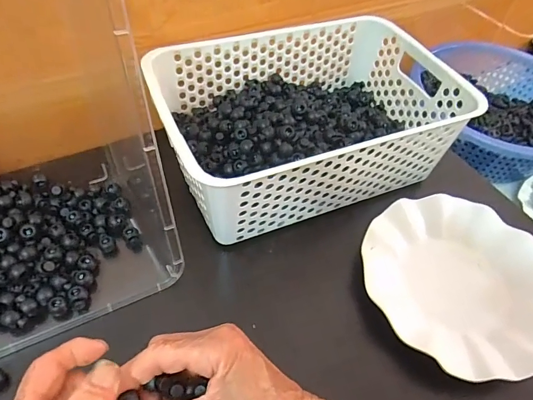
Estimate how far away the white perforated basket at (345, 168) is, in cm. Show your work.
Endpoints: (191, 195), (484, 96)
Actual span ≈ 33.6 cm
Span in pixels = sqrt((484 - 191)^2 + (195 - 96)^2) = 309 px
Focal length ≈ 390 px
Depth = focal length * actual span / span in pixels = 390 * 33.6 / 309 = 42.4 cm
